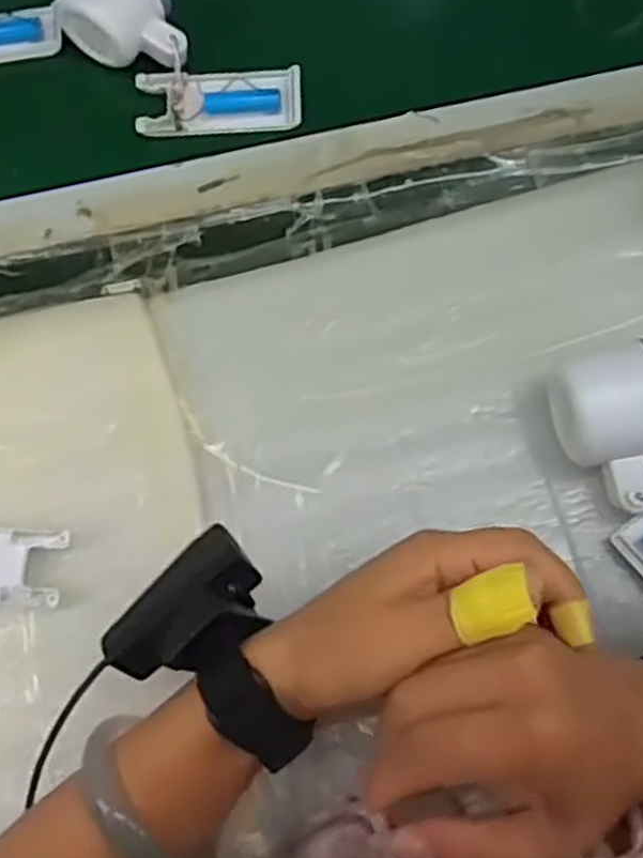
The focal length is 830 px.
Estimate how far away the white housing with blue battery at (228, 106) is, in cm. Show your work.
Edges: (136, 118), (301, 109)
Actual size ≈ 10.6 cm
Apparent size = √((301 - 136)² + (118 - 109)²) = 165 px
Depth = focal length × actual size / apparent size = 830 × 10.6 / 165 = 53.3 cm
